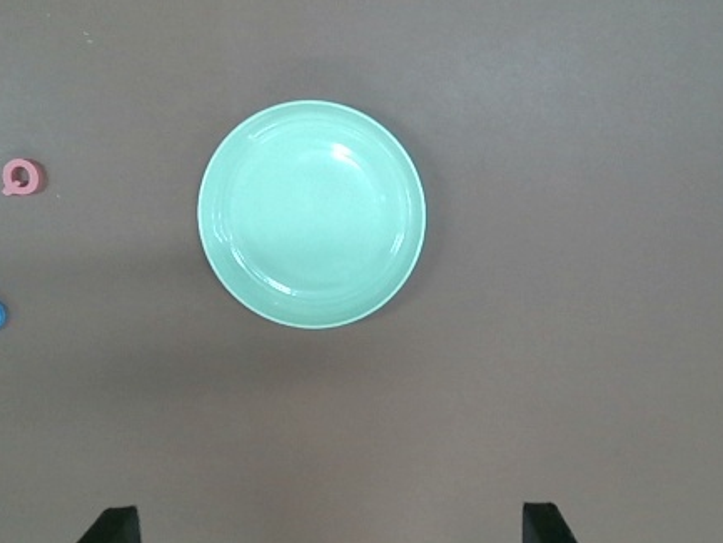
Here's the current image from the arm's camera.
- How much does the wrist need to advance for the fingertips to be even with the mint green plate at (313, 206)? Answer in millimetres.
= 430
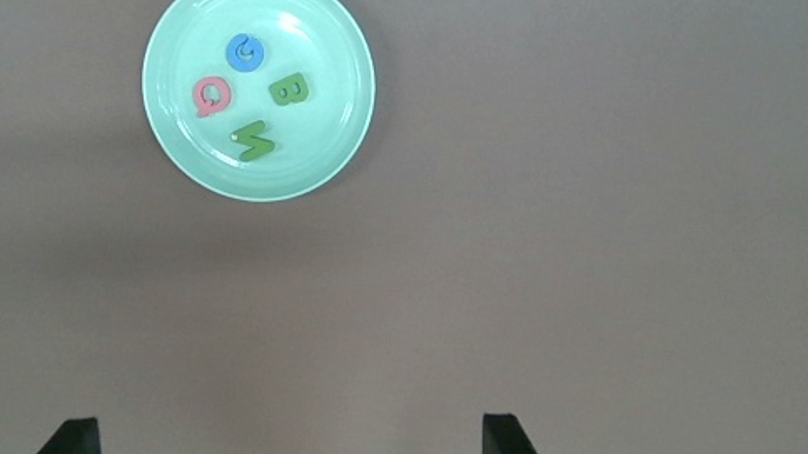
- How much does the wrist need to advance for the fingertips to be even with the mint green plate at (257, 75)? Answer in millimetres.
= 422
